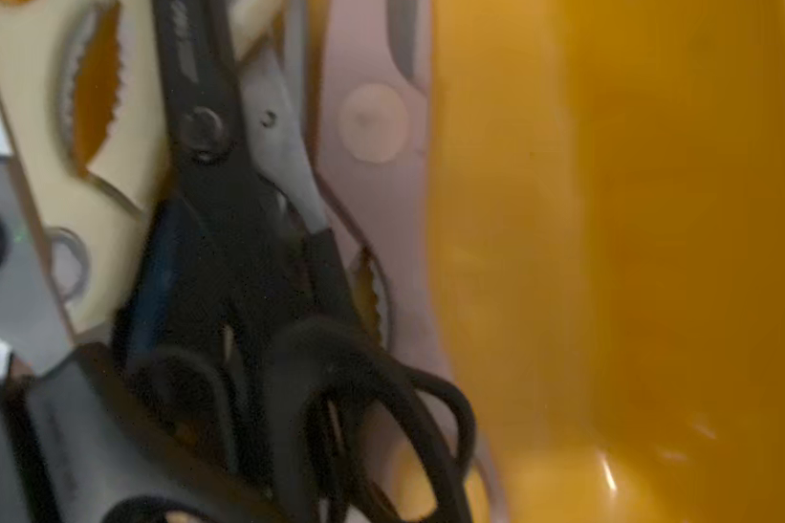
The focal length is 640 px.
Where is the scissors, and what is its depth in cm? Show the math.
Pixel: (379, 29)
Endpoints: (323, 49), (429, 44)
Size in the image = √((429 - 323)² + (49 - 44)²) = 106 px
Physical size ≈ 2.4 cm
Distance = focal length × physical size / size in the image = 640 × 2.4 / 106 = 14.5 cm
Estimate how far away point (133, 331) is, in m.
0.126
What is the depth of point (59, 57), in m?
0.128
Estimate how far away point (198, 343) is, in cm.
11.7
